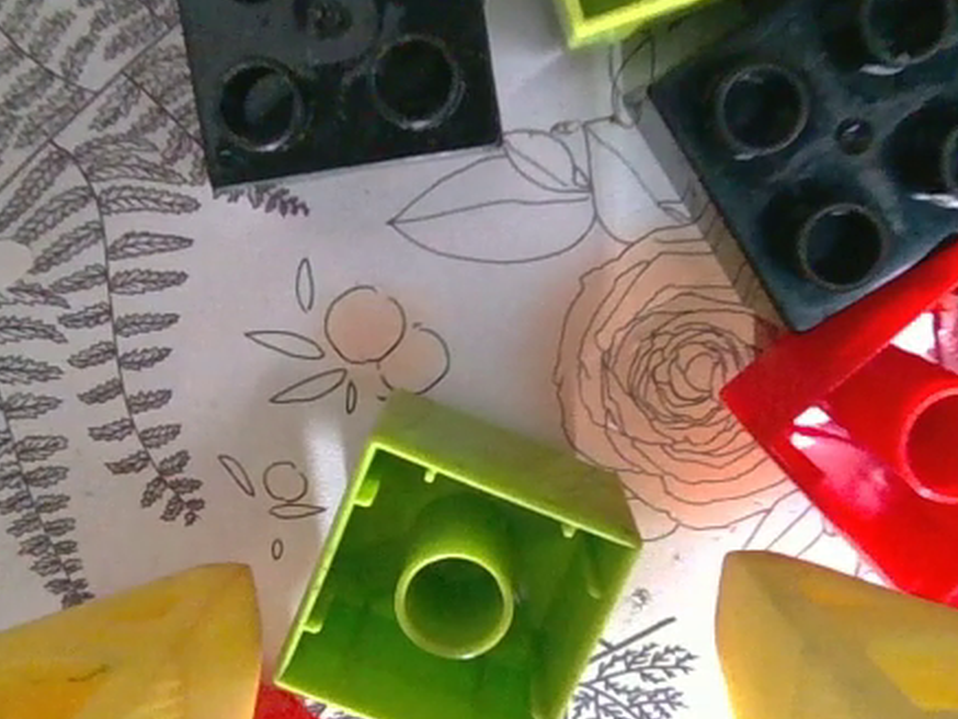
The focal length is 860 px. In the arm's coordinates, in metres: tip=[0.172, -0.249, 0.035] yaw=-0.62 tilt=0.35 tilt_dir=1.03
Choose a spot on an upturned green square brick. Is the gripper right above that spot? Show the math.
Upturned green square brick: pixel (461, 584)
Going straight down, the gripper lands at: (488, 596)
Error right in the picture ≈ -0.003 m
Error up in the picture ≈ -0.001 m
Picture right, in the arm's axes = (cos(yaw), sin(yaw)) = (cos(-0.62), sin(-0.62)) = (0.814, -0.581)
Picture up, in the arm's axes = (-sin(yaw), cos(yaw)) = (0.581, 0.814)
Move = error right × picture right + error up × picture up = -0.003 × (0.814, -0.581) + (-0.001) × (0.581, 0.814) = (-0.003, 0.001) m
New position = tip + move = (0.172, -0.249) + (-0.003, 0.001) = (0.169, -0.248) m
Distance to move = √((-0.003)² + 0.001²) = 0.003 m
Lined up (within 0.02 m)? 0.003 < 0.02, so yes
